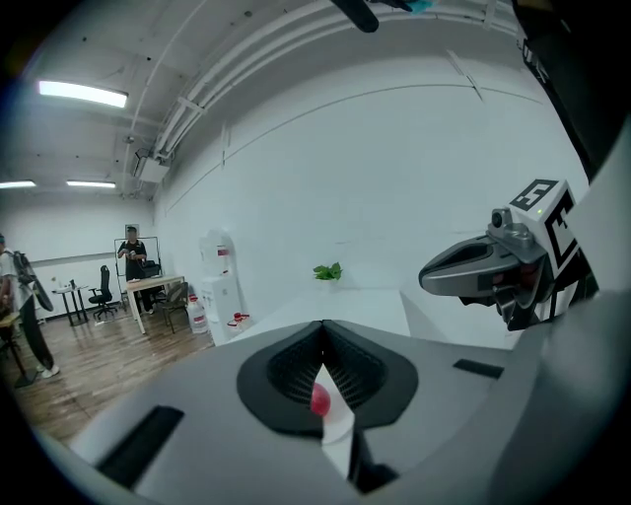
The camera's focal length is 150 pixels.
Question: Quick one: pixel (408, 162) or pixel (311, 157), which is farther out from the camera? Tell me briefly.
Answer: Probably pixel (311, 157).

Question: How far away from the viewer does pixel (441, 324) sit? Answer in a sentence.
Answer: The depth is 713 mm.

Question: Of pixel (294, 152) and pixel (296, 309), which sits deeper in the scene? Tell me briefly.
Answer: pixel (294, 152)

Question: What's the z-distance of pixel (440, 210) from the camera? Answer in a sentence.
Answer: It's 702 mm away.

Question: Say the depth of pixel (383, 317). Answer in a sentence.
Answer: I'd say 554 mm.

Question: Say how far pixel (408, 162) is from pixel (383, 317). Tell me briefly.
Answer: Roughly 888 mm in a straight line.

